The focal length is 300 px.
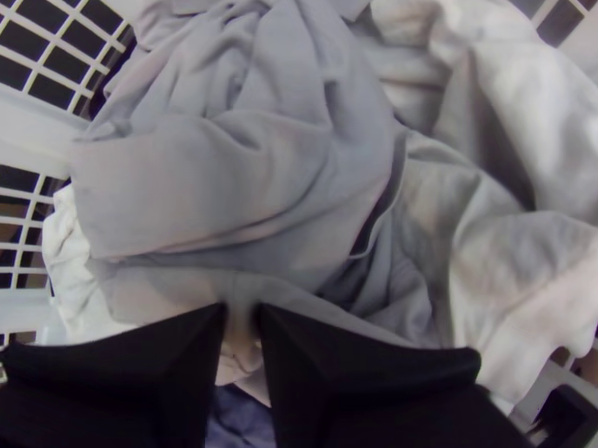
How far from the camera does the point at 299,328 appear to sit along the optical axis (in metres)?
0.072

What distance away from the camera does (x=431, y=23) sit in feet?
0.353

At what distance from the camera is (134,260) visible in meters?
0.131

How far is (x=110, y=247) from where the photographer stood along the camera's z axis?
0.430 ft

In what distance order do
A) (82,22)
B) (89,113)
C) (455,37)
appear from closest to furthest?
1. (455,37)
2. (82,22)
3. (89,113)

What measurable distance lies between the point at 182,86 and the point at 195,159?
45 millimetres

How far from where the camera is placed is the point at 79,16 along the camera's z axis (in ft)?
0.378

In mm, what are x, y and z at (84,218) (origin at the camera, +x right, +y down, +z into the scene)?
(-118, -4, 136)

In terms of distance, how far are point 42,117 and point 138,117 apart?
74 mm

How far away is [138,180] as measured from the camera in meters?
0.117

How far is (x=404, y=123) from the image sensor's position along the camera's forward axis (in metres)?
0.145

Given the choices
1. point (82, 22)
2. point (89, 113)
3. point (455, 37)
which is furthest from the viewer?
point (89, 113)

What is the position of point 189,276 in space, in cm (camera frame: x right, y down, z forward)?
(-4.5, 2.2, 11.8)

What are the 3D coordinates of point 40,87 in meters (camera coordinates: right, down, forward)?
(-0.154, -0.090, 0.120)

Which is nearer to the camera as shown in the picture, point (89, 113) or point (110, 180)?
point (110, 180)

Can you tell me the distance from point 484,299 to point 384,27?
0.431ft

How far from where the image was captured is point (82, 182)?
5.15 inches

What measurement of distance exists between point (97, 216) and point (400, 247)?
0.153 meters

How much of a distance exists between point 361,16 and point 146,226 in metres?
0.152

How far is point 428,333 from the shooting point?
0.115m

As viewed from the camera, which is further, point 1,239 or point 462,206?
point 1,239

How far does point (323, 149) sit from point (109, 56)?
0.564 ft

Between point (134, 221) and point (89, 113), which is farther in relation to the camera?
point (89, 113)
